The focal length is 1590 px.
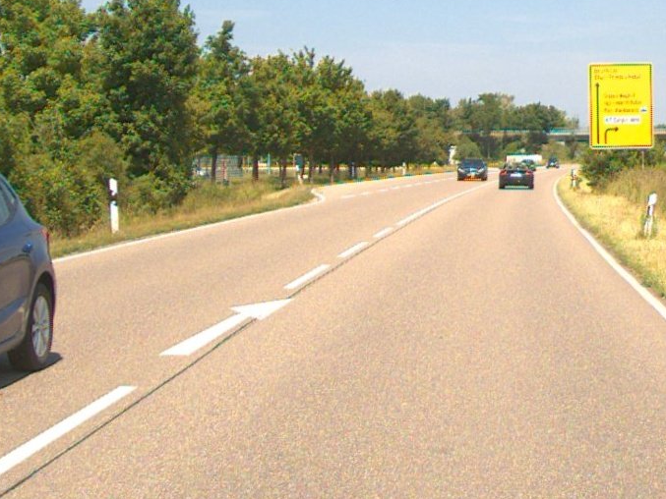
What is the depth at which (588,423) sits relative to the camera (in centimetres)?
925

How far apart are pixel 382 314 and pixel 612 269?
7.46m

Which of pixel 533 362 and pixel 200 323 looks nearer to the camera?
pixel 533 362

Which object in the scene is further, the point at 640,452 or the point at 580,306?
the point at 580,306

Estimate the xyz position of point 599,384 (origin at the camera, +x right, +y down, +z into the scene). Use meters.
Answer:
(1.83, 0.89, 10.87)

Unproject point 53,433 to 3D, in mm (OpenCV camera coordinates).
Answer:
(-1514, 953, 8992)

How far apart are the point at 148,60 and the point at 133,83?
0.69 meters

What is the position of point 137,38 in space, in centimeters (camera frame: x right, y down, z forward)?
(-506, -525, 4194)

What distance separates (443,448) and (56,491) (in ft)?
6.87

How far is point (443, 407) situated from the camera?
986 cm

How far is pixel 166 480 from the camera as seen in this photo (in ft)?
25.5

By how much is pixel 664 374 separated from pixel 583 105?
57606mm

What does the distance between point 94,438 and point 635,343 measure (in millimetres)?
5868

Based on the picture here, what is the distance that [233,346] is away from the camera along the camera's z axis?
13.1m

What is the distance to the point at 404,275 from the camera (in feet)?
67.7

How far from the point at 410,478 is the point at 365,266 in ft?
48.1

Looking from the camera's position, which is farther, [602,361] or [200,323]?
[200,323]

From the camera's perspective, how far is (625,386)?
10697 mm

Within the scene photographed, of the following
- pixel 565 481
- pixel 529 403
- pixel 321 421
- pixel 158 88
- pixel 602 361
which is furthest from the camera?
pixel 158 88

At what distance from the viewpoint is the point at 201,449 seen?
27.8 feet

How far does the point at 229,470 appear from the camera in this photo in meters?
7.97

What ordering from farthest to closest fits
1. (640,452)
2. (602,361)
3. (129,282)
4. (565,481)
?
(129,282)
(602,361)
(640,452)
(565,481)

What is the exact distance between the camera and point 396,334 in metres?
14.0
